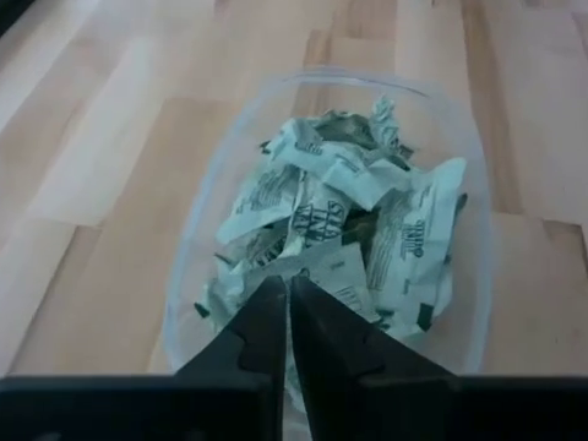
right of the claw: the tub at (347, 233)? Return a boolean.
true
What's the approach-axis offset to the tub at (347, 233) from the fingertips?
Roughly 2.8 cm ahead of the tips.
